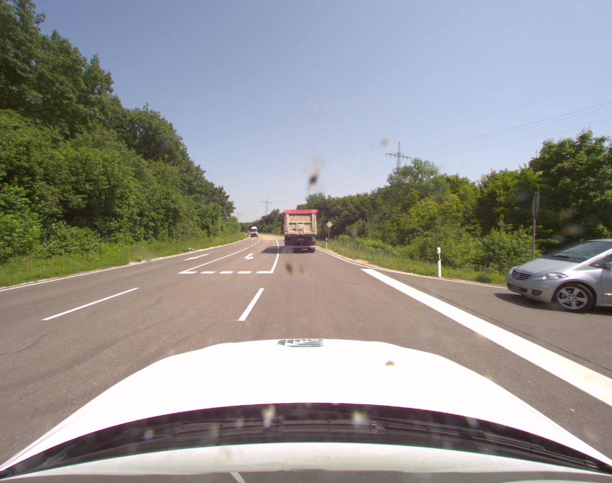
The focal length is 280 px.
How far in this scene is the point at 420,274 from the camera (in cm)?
1154

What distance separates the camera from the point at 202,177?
248 ft

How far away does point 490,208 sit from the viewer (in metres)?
24.9

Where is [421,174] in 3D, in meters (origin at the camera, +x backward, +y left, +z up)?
(-33.61, -13.71, 7.96)

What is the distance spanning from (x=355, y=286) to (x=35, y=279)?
38.0ft

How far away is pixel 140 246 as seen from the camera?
70.5ft

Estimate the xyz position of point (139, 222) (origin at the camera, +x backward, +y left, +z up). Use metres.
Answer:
(-23.70, 14.47, 1.66)

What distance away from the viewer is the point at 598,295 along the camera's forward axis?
19.2 feet

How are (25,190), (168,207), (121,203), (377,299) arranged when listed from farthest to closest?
(168,207), (121,203), (25,190), (377,299)

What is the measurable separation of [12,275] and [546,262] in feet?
55.2

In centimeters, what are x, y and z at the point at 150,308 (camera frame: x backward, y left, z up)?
(-587, 332, -140)

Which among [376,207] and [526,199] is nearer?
[526,199]

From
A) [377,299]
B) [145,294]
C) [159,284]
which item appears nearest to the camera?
[377,299]

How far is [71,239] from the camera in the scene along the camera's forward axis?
55.3ft

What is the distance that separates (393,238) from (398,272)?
14483 mm

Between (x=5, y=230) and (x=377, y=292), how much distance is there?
1699cm

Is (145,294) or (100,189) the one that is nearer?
(145,294)

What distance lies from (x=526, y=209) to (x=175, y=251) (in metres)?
25.7

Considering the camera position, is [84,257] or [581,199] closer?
[84,257]

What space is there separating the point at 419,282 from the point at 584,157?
51.6 ft

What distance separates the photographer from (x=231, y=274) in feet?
35.9

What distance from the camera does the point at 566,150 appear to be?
54.9ft

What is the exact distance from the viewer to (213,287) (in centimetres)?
827
